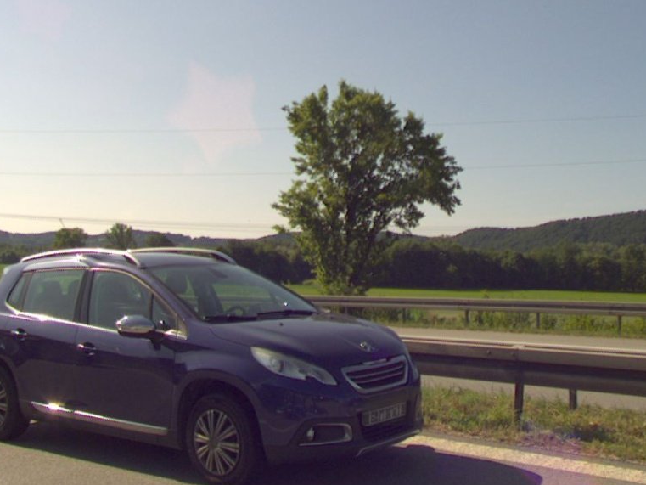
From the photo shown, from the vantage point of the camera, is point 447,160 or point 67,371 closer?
point 67,371

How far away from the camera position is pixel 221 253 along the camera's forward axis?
7.06 m

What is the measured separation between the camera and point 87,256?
6623mm

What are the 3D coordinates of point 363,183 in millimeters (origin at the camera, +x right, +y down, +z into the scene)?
(1458, -2086, 30918)

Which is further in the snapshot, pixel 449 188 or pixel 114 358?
pixel 449 188

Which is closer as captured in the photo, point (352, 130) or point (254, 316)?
point (254, 316)

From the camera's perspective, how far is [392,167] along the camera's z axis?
34.3 m

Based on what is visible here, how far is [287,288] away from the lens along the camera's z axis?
6.87 metres

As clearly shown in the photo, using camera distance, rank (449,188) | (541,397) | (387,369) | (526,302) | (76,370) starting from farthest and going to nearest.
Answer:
(449,188)
(526,302)
(541,397)
(76,370)
(387,369)

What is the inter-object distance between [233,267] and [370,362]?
1684mm

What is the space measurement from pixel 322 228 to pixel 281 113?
4.91 metres

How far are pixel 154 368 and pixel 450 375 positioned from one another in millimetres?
2803

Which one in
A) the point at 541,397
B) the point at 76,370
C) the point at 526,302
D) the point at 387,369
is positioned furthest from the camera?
the point at 526,302

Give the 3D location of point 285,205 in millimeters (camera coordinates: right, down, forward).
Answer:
(-1326, -1278, 29588)

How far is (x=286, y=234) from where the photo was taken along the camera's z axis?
102 ft

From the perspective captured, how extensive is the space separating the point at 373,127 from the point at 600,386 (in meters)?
23.9

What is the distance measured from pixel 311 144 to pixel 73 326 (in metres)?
24.5

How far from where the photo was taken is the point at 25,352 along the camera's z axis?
654 centimetres

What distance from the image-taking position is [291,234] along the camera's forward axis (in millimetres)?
31072

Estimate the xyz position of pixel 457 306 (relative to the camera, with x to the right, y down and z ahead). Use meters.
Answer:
(3.54, 1.63, 22.59)

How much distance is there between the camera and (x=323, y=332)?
5567 millimetres

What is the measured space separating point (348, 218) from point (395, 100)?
4.51m

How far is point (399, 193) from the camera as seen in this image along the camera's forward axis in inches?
1132
